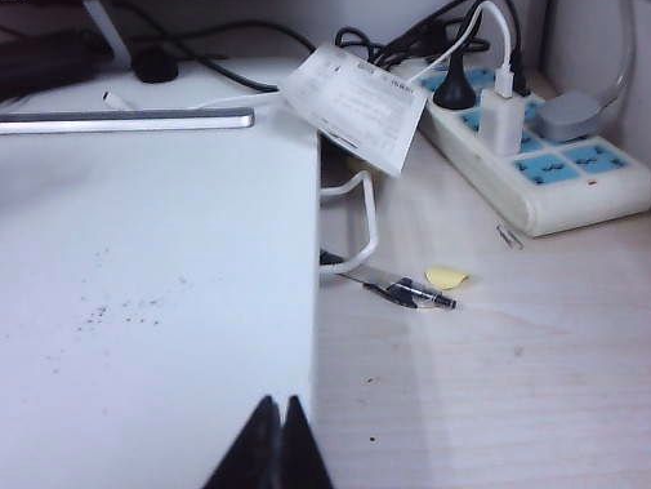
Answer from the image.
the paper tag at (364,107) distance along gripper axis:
343mm
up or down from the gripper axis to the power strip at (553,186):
down
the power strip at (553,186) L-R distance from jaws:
right 146mm
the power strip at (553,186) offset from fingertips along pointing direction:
265mm
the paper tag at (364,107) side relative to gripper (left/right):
right
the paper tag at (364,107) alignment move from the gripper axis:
right 23mm / down 105mm
